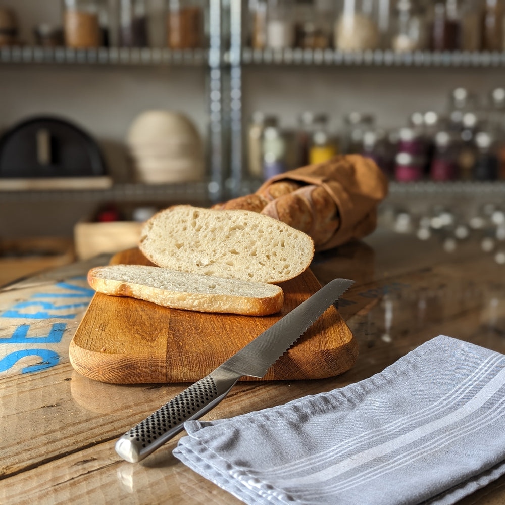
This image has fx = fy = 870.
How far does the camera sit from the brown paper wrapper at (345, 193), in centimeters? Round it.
110 centimeters.

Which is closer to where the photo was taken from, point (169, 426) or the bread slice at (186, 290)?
Point (169, 426).

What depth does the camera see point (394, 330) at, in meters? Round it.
0.84 meters.

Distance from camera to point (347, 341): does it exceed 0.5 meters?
Yes.

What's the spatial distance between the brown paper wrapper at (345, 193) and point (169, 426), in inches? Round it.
22 inches.

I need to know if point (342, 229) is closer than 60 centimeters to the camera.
No.

